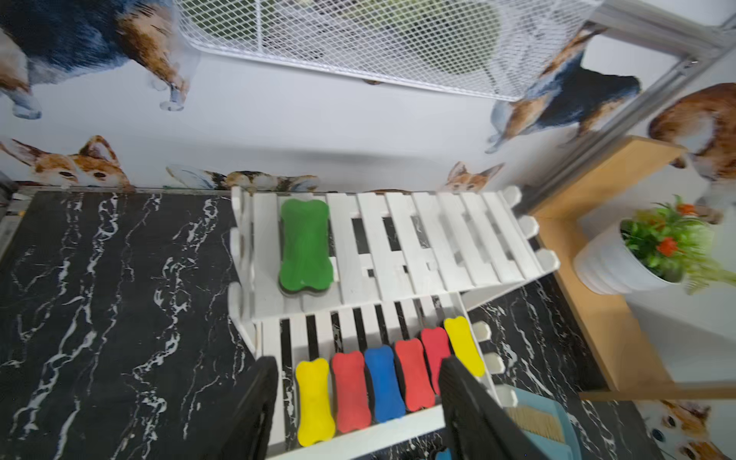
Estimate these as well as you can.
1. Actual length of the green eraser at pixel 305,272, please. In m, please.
0.067 m.
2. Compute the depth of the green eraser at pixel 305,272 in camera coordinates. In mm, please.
177 mm.
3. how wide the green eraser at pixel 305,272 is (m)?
0.032 m.
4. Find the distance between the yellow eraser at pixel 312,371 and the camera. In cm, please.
27.7 cm.
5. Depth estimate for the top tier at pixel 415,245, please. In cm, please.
23.7 cm.
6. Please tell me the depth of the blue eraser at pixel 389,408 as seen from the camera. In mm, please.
278 mm.
